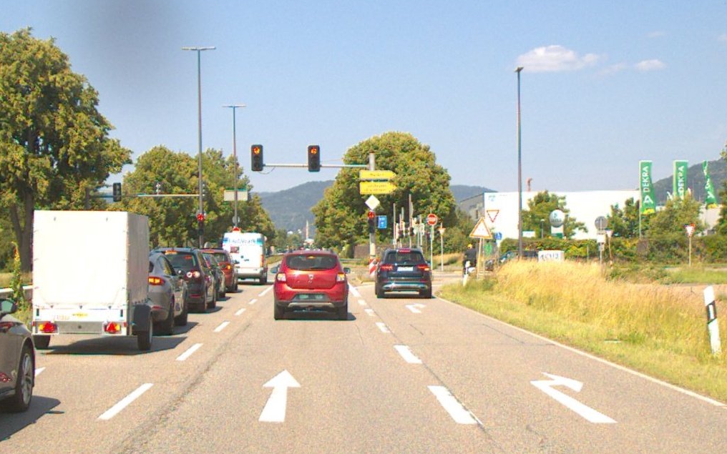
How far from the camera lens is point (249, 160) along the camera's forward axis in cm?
6413

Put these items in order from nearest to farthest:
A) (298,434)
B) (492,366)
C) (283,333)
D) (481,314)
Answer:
(298,434)
(492,366)
(283,333)
(481,314)

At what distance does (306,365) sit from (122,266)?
10.9 feet

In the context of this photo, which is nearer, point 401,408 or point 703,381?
point 401,408

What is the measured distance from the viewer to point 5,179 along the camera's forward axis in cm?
7902

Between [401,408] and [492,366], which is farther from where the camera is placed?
[492,366]

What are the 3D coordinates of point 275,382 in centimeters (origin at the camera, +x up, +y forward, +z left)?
(-177, 1368, 104)

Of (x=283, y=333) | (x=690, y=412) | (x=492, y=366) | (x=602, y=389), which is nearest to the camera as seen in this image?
(x=690, y=412)

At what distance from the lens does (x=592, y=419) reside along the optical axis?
35.4 ft

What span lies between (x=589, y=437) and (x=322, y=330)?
13269 millimetres

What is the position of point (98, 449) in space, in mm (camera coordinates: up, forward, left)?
(-1648, 8905, 2060)

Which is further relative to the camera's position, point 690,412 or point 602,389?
point 602,389

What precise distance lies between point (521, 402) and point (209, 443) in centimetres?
386

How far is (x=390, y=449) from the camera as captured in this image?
9.12 metres

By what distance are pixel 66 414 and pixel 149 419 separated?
2.96 ft

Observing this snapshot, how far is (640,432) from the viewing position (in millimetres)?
9973

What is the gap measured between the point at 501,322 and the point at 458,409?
1434 centimetres

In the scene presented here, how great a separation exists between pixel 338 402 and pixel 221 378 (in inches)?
112

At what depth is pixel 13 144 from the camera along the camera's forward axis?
79008 millimetres

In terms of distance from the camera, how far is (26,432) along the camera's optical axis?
9.74 metres

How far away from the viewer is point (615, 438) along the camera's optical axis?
967 centimetres

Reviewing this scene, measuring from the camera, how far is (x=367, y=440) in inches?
377

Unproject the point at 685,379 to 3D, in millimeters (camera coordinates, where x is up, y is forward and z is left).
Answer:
(-1738, 13868, -3858)
